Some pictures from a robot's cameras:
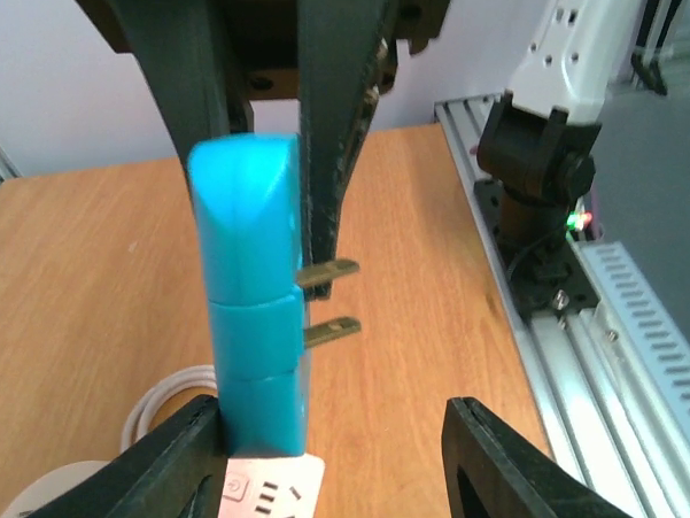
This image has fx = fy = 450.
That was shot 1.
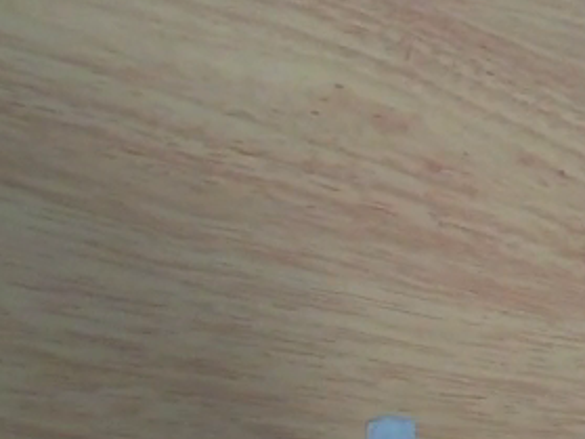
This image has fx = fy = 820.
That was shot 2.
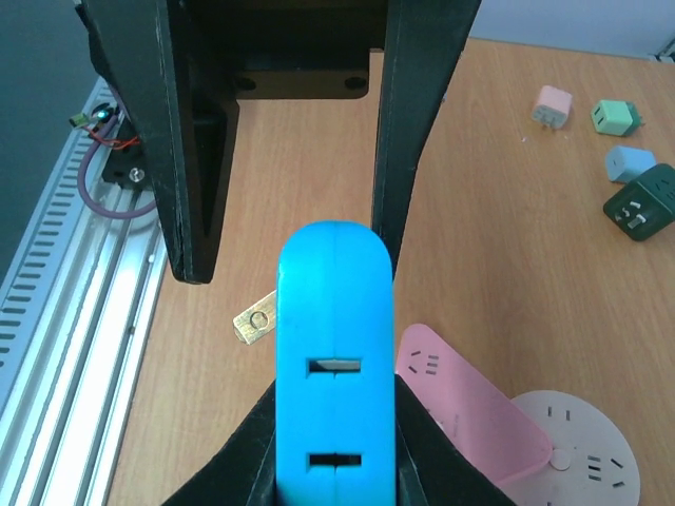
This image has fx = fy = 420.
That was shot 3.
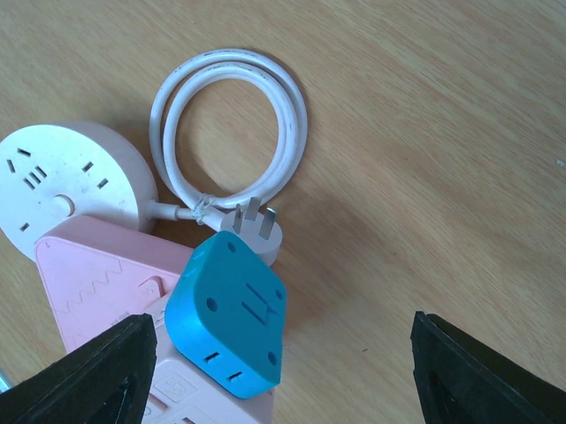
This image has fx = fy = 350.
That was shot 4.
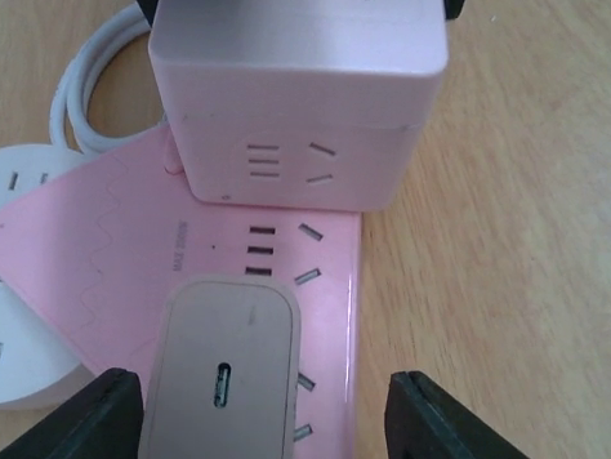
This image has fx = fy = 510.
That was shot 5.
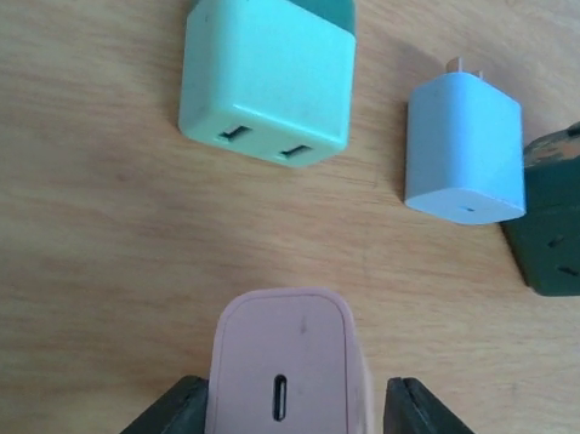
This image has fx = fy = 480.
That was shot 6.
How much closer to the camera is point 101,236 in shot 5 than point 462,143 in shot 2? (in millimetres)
30 millimetres.
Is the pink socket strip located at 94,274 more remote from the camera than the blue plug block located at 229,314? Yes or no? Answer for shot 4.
Yes.
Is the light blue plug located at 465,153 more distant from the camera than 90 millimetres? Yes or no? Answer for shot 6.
Yes.
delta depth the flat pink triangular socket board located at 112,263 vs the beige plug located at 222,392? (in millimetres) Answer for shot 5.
50 millimetres.
